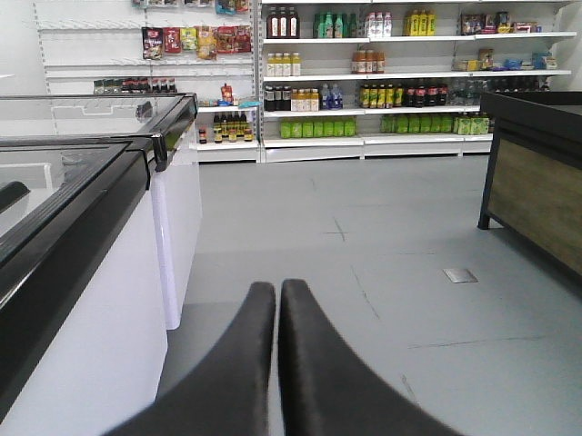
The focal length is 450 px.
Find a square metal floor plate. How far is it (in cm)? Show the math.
Pixel: (461, 275)
Edge pixels: (446, 275), (474, 275)
Size in the image = 474 - 446 = 28 px
True size: about 12.6 cm
Distance from the camera = focal length * true size / size in the image = 450 * 12.6 / 28 = 202.5 cm
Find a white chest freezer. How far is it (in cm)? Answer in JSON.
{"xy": [110, 301], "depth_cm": 66.3}
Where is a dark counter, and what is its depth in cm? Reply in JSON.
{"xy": [536, 182], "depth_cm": 203.2}
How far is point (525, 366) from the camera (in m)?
1.482
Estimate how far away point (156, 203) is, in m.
0.998
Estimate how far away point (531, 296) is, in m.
1.875
